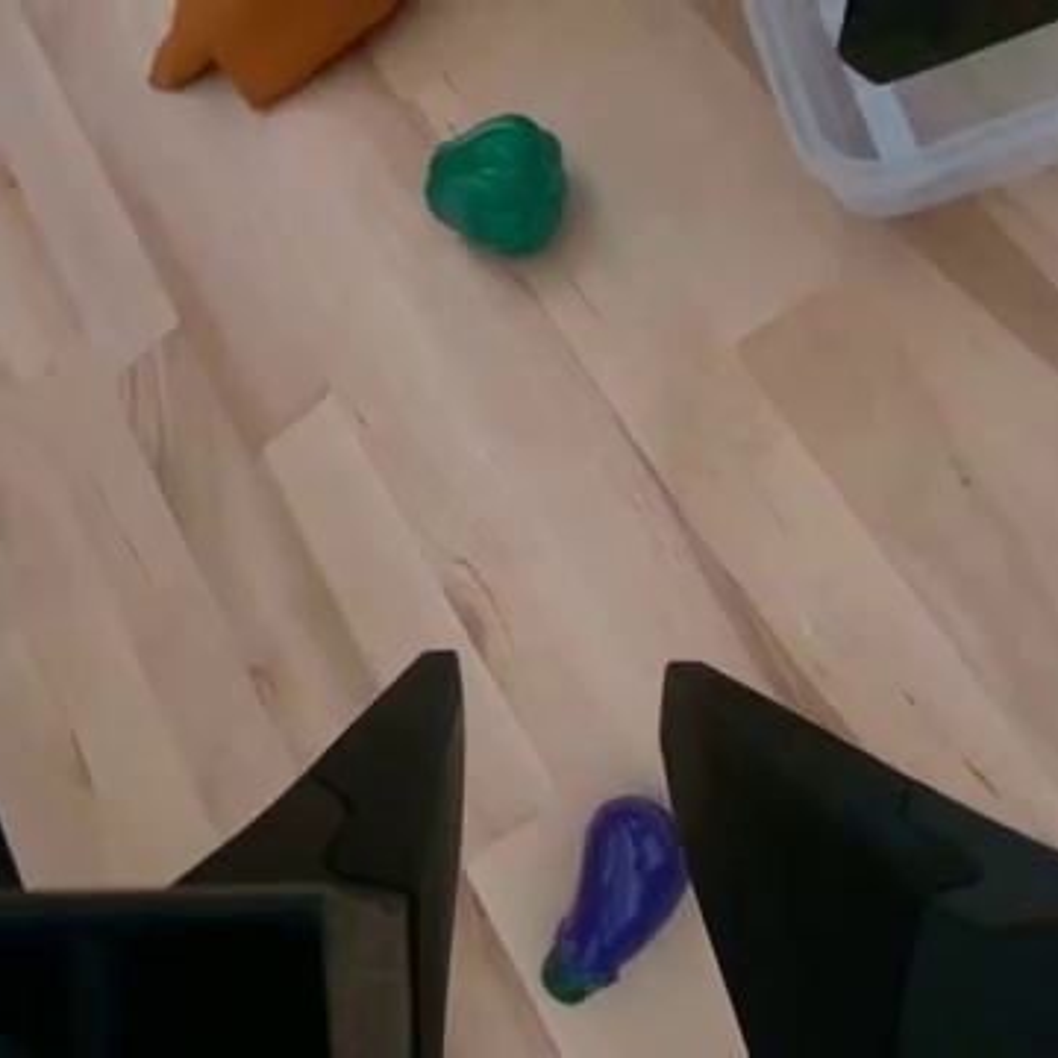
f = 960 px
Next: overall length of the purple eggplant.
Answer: 6.4 cm.
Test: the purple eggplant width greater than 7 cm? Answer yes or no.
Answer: No.
